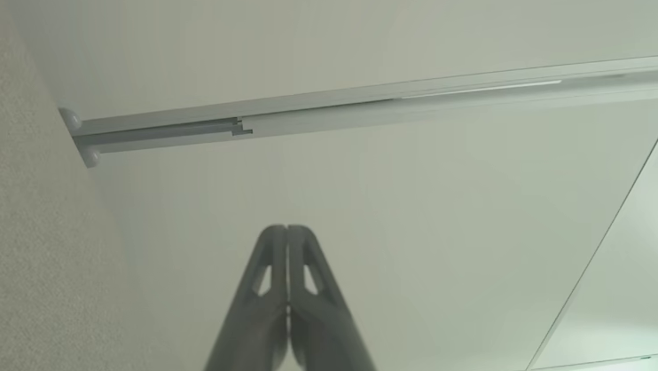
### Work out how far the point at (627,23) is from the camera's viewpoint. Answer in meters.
It's roughly 0.680 meters from the lens.

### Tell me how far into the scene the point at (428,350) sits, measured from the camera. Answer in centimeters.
The camera is 118.1 centimeters from the point at (428,350).

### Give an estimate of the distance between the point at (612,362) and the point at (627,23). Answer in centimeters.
Just about 108.5 centimeters.

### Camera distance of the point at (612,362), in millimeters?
Somewhere near 1329 millimeters.

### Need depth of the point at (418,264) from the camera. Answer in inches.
It's 37.7 inches away.

